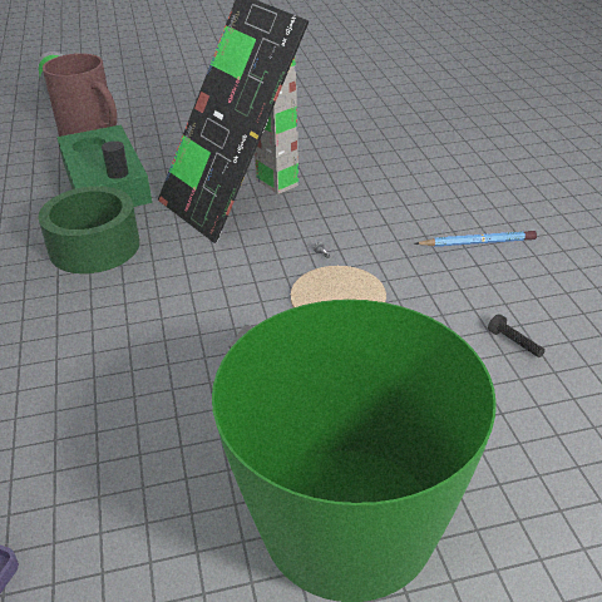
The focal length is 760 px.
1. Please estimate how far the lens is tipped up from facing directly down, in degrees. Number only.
51
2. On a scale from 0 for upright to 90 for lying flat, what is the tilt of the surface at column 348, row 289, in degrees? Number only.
90
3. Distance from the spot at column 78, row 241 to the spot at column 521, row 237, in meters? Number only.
0.47
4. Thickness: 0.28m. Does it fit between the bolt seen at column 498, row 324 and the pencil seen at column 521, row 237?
Nope.
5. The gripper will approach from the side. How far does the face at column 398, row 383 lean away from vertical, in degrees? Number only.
10
